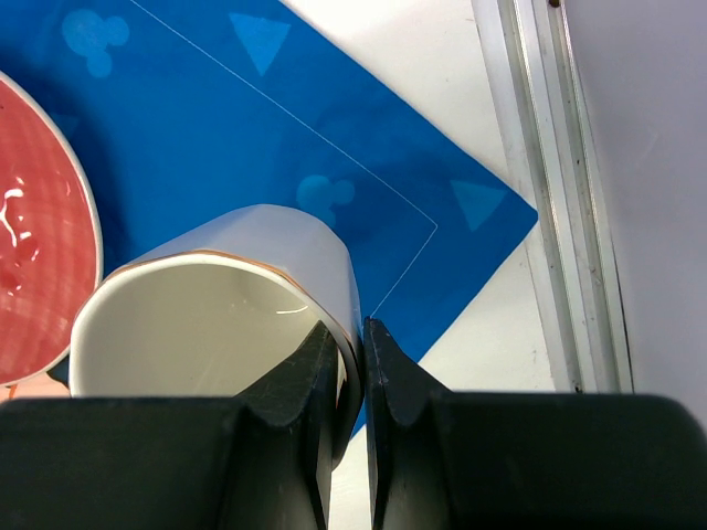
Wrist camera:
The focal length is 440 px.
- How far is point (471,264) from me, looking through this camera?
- 27.5 centimeters.
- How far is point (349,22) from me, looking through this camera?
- 23.9 centimeters.
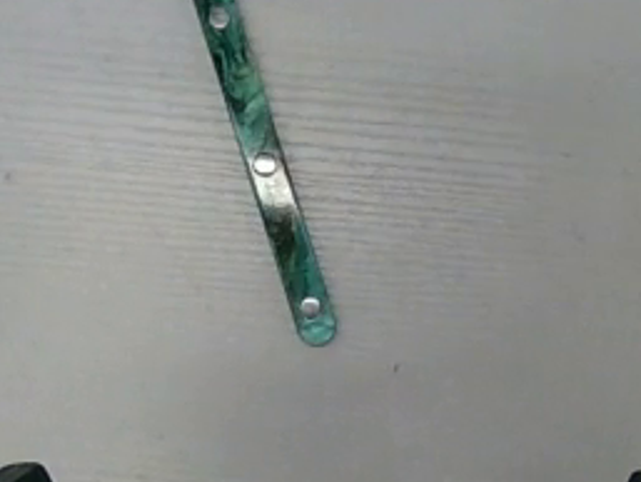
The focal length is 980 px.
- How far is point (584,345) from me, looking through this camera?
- 30.5 centimeters.
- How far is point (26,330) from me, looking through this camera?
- 30.6 centimeters.
